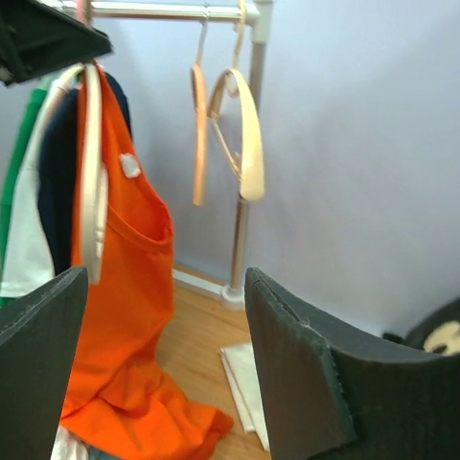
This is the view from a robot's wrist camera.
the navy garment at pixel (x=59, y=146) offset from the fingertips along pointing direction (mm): 265
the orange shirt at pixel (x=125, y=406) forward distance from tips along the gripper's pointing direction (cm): 4
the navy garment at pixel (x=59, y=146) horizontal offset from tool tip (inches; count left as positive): +5
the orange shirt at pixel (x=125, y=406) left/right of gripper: left
